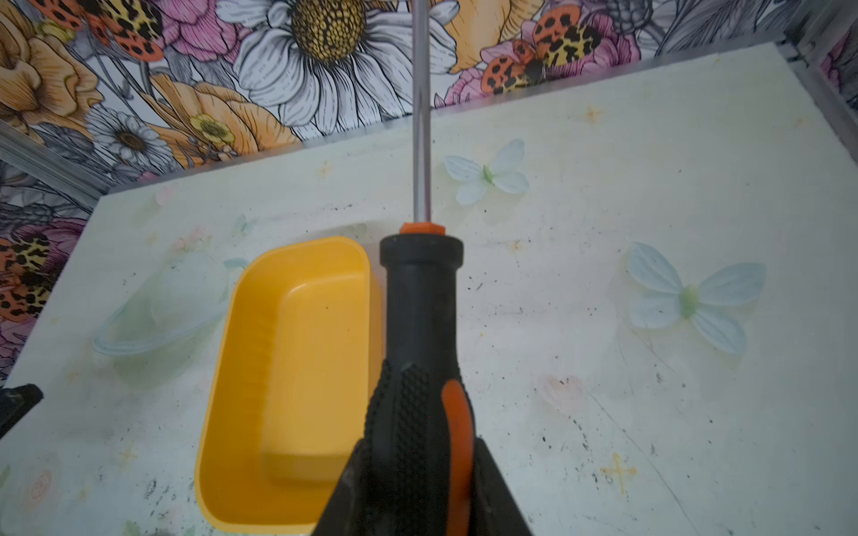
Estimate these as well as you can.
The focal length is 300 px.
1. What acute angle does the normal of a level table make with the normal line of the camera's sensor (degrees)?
Around 29 deg.
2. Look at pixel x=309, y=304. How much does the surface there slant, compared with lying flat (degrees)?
Around 2 deg.
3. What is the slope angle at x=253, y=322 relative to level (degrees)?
Around 86 deg.
